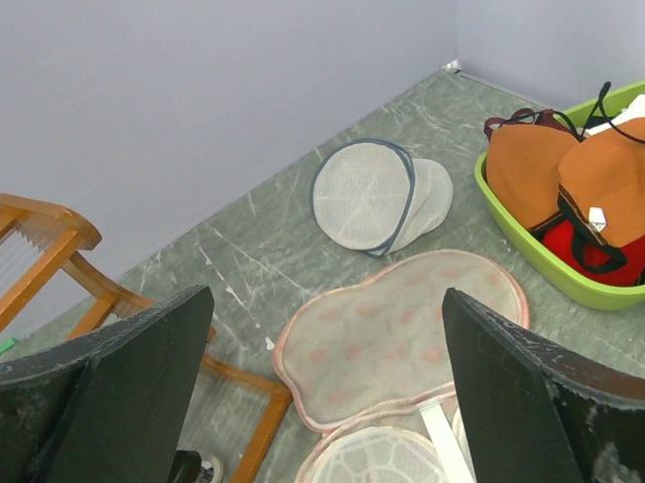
Depth reading at the spot at (422, 25)?
(a) 80.9 cm
(b) 390.5 cm
(c) 177.7 cm
Answer: a
Depth reading at the spot at (372, 383)?
(a) 201.1 cm
(b) 100.1 cm
(c) 49.8 cm
Answer: c
Depth reading at the spot at (334, 27)?
(a) 71.2 cm
(b) 143.4 cm
(c) 288.8 cm
Answer: a
Depth reading at the spot at (434, 89)?
(a) 40.6 cm
(b) 84.6 cm
(c) 19.5 cm
(d) 9.4 cm
Answer: b
Depth reading at the spot at (437, 446)?
(a) 69.8 cm
(b) 42.5 cm
Answer: b
Depth reading at the spot at (643, 311)?
(a) 47.4 cm
(b) 10.5 cm
(c) 22.3 cm
(d) 4.9 cm
Answer: a
Range to the spot at (581, 217)?
(a) 29.0 cm
(b) 45.8 cm
Answer: b
Give me the direct distance from the spot at (434, 89) to the spot at (422, 25).
(a) 7.0 cm
(b) 11.7 cm
Answer: b
